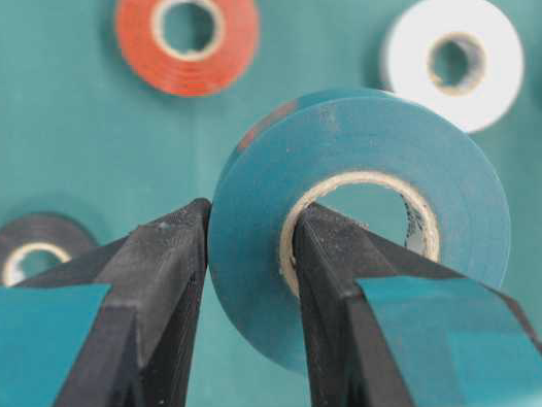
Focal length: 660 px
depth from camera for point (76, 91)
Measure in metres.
0.364 metres
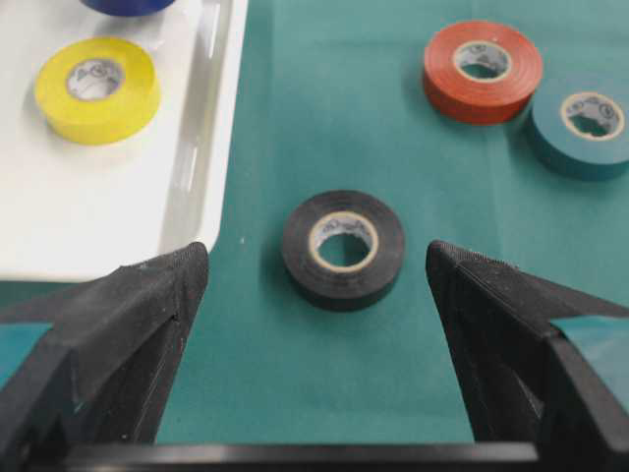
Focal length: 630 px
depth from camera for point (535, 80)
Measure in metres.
0.390 metres
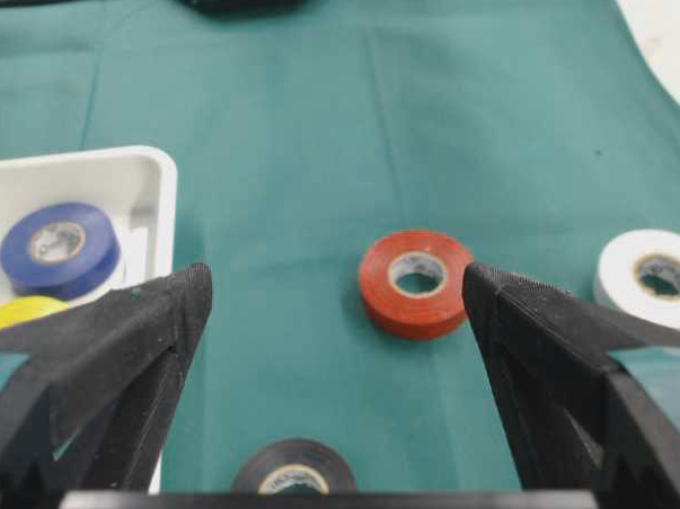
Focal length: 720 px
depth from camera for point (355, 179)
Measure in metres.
0.533 metres
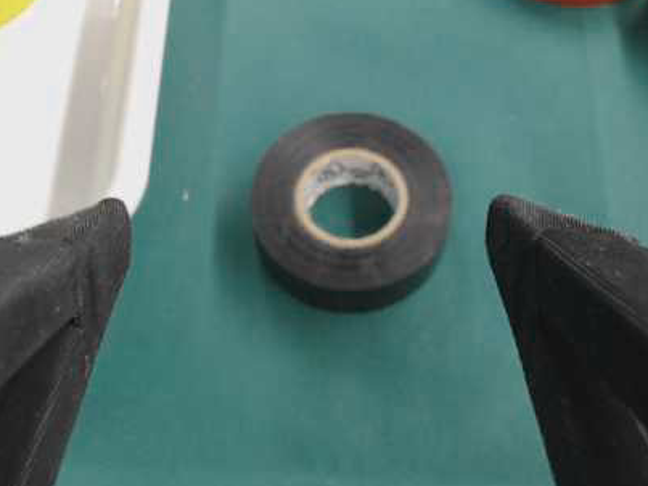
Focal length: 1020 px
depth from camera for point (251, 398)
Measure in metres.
0.325 metres
